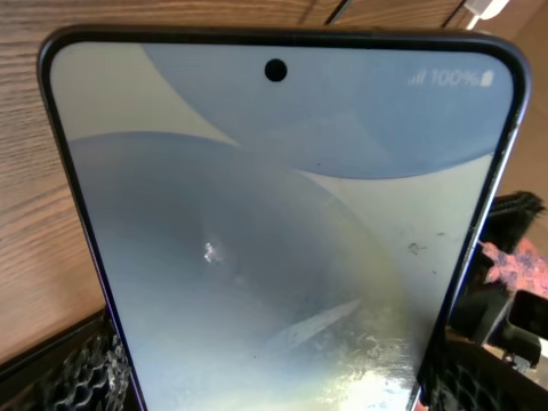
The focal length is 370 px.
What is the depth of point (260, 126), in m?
0.06
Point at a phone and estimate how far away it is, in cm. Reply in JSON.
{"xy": [283, 154], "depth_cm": 6.1}
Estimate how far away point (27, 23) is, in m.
0.13
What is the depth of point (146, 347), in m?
0.09
